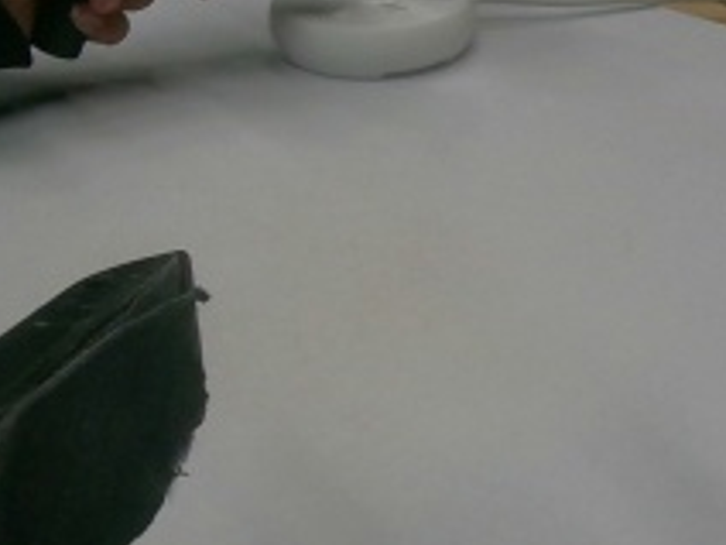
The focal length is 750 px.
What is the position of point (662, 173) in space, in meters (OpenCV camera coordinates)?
(0.128, -0.042, 0.303)

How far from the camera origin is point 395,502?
0.187m

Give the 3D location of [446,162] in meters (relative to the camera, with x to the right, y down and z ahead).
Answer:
(0.037, -0.048, 0.323)

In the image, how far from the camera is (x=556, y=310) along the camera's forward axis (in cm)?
23.8

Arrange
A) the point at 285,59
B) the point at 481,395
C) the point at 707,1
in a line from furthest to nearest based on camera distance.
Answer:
the point at 707,1, the point at 285,59, the point at 481,395

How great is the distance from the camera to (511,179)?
307 millimetres

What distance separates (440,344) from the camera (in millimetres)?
231

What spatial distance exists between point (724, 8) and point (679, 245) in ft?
0.994

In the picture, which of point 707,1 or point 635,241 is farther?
point 707,1

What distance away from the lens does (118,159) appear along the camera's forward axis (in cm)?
34.5

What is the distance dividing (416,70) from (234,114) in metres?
0.101

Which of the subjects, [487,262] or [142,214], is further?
[142,214]

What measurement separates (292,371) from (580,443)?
0.284 ft

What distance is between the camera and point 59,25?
0.369 meters

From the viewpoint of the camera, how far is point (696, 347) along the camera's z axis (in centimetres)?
21.8

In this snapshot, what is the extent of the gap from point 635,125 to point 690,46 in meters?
0.121

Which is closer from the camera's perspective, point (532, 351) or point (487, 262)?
point (532, 351)

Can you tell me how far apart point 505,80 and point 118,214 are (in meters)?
0.204

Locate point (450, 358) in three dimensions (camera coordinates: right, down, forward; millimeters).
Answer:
(27, 26, 226)

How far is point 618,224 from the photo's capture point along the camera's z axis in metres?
0.274

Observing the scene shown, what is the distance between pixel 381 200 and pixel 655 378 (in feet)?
0.439

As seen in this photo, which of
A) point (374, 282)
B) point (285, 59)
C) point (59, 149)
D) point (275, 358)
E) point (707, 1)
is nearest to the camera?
point (275, 358)

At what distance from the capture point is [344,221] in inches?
11.46
